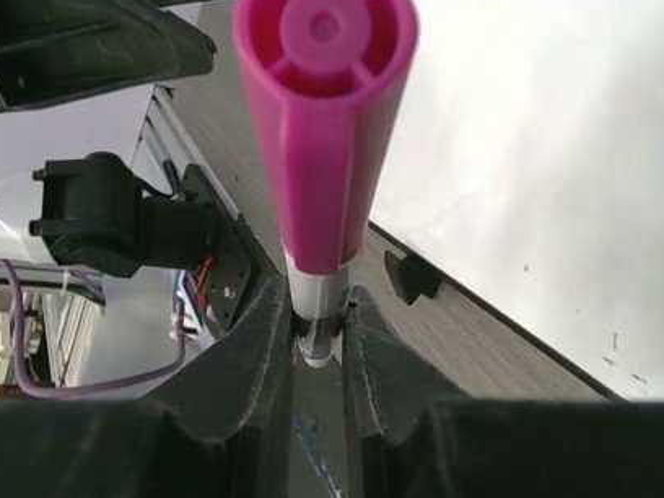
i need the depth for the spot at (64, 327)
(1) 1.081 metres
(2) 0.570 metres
1
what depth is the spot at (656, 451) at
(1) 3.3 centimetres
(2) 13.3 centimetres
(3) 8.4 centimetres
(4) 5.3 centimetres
1
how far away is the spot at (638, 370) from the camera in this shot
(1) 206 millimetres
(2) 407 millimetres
1
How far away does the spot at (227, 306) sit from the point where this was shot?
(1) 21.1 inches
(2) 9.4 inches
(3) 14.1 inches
1
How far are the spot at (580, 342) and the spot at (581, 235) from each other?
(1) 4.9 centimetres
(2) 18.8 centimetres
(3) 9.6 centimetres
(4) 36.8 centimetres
1
